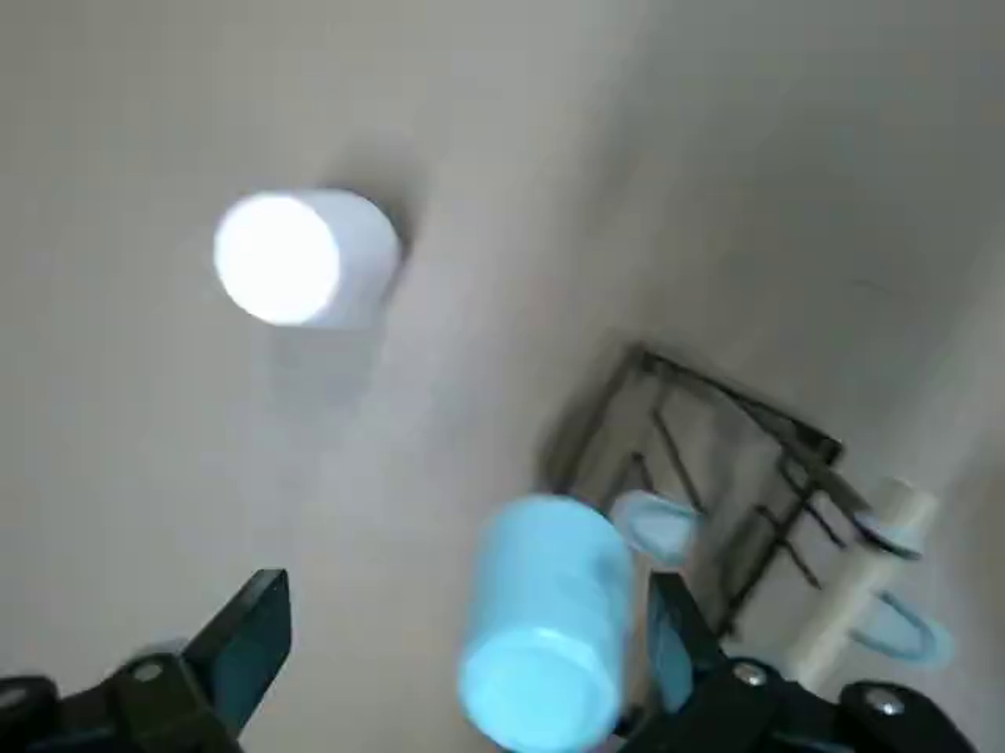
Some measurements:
* **the small white plastic cup @ column 302, row 258 z-depth:** 267 millimetres
* **grip width for the small white plastic cup @ column 302, row 258:** 60 millimetres
* **depth to the light blue cup @ column 542, row 659:** 207 millimetres
